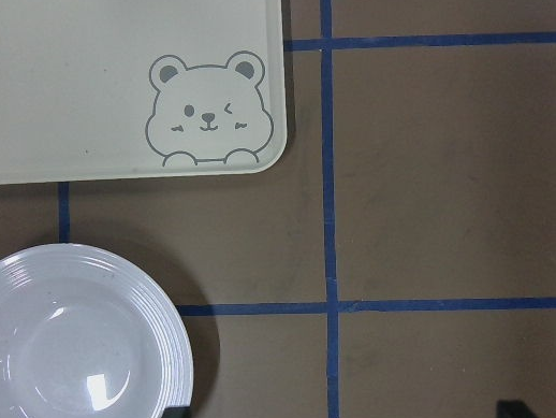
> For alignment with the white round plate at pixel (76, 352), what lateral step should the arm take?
Left: 8.6 inches
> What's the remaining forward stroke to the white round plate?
Around 11.2 inches
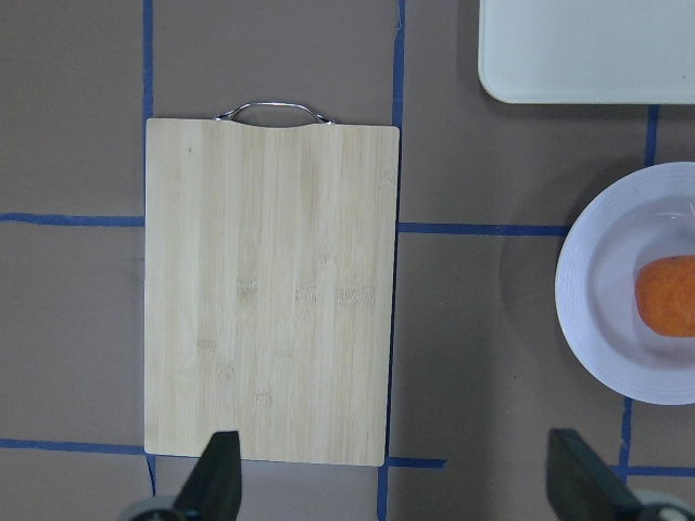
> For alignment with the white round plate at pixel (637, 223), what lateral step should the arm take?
Right: 9.9 inches
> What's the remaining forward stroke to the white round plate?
Around 12.5 inches
